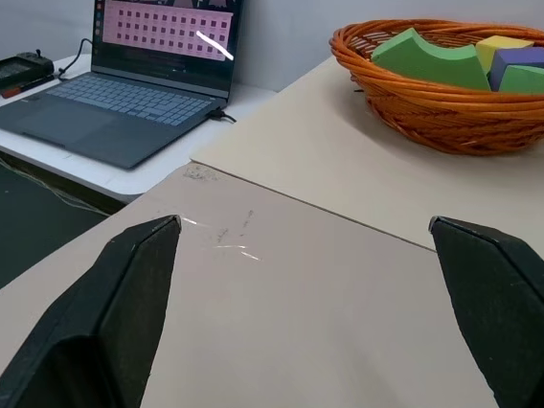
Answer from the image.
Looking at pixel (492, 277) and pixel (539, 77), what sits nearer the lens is pixel (492, 277).
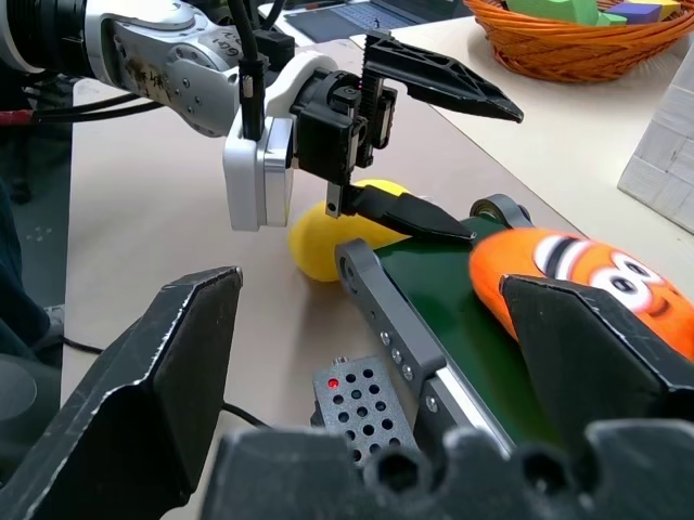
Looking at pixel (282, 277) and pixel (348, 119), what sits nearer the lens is pixel (348, 119).
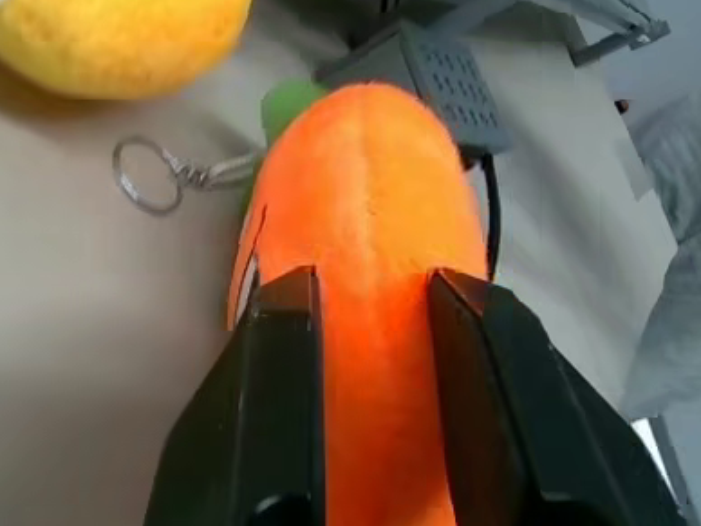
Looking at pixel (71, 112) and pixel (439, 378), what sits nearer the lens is pixel (439, 378).
